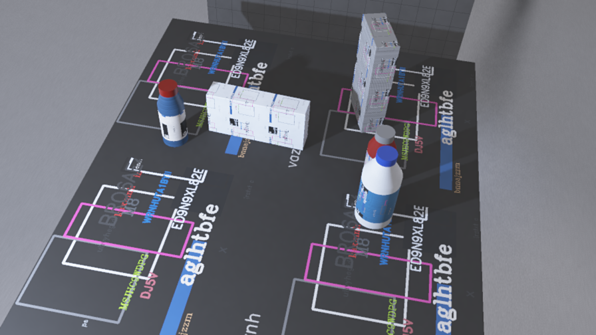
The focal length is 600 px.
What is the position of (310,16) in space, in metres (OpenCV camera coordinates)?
(0.033, -0.388, 1.537)

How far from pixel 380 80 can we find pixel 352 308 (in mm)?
376

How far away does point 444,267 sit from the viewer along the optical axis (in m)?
0.891

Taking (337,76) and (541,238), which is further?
(541,238)

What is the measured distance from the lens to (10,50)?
2.513 m

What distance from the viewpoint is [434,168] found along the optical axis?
1.024 meters

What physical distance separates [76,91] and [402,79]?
1.610 m

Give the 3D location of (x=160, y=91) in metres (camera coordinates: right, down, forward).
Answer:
(-0.218, -0.121, 0.947)

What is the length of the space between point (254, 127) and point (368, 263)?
0.309 meters

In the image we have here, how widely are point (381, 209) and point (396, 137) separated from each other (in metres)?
0.217

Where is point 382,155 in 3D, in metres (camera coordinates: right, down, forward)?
(0.120, -0.016, 0.842)

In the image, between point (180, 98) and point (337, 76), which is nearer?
point (180, 98)

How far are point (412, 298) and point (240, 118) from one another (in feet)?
1.347

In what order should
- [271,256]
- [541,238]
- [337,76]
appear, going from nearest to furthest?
[271,256] < [337,76] < [541,238]

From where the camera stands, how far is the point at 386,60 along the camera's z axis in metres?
0.953

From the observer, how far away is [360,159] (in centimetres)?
103.0

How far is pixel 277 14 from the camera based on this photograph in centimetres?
155.0

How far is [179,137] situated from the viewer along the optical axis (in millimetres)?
1016

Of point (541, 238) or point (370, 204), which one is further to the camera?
point (541, 238)

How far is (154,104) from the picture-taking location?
3.597 ft

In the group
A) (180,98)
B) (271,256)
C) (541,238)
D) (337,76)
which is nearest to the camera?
(271,256)

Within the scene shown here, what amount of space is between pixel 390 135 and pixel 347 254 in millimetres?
193

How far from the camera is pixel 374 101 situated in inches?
40.07
